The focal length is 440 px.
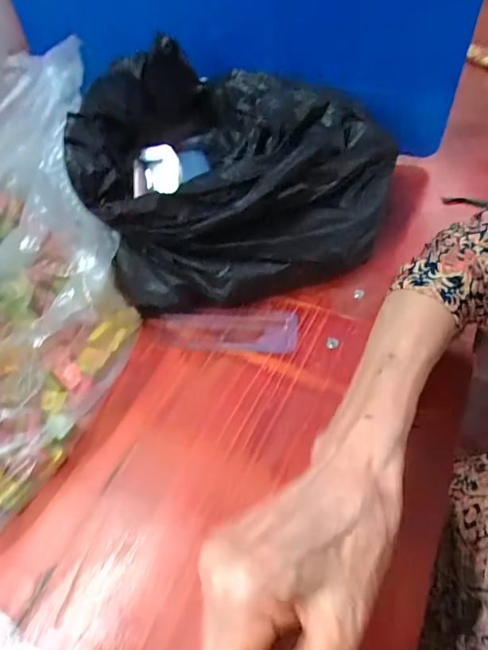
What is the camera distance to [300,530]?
17.4 centimetres

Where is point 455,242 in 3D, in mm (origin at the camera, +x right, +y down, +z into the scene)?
(147, -57, 307)

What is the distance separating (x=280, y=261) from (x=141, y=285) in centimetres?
13.2

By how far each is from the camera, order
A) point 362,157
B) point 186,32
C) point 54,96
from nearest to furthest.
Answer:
1. point 54,96
2. point 362,157
3. point 186,32

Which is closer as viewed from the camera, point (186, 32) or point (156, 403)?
point (156, 403)

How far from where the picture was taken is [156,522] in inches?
12.82

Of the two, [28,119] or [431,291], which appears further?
[28,119]

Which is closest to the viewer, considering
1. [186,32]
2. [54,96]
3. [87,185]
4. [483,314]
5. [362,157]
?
[483,314]

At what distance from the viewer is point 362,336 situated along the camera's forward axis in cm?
40.1

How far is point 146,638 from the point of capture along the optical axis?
0.28m

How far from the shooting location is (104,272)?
1.222 feet

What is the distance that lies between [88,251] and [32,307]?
2.80 inches

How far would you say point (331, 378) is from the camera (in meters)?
0.38

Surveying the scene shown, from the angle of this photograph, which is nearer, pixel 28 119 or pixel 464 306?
pixel 464 306

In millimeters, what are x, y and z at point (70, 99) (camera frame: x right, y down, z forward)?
(-159, -207, 405)

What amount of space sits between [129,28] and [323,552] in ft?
2.46

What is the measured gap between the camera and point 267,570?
0.16 m

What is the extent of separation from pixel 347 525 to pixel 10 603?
9.81 inches

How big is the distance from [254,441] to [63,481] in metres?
0.15

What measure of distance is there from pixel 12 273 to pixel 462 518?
434mm

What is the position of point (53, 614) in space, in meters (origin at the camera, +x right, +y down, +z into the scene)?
(-0.125, 0.190, 0.289)

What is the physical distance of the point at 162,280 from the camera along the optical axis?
1.343ft

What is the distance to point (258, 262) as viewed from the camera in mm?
405
